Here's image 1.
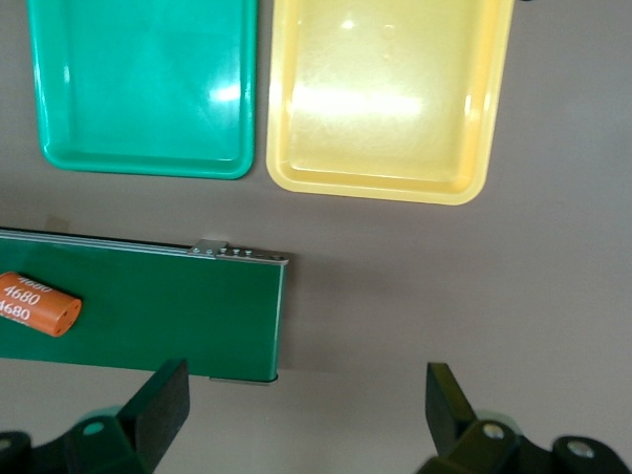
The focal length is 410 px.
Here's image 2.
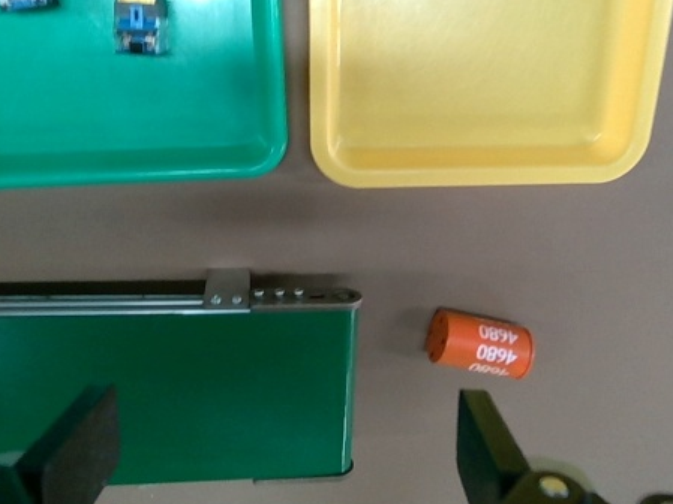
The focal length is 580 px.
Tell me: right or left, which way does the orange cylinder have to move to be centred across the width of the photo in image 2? left
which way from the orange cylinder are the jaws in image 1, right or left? right
